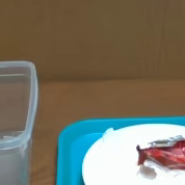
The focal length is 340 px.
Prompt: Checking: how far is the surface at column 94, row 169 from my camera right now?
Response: 35.9 cm

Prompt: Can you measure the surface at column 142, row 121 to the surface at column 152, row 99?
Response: 10.8 cm

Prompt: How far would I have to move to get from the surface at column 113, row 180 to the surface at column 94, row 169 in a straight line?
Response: 2.4 cm

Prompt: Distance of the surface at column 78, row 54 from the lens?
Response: 60.7 cm

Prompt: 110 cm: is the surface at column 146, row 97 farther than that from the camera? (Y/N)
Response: N

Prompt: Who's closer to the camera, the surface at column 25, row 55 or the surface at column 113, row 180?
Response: The surface at column 113, row 180

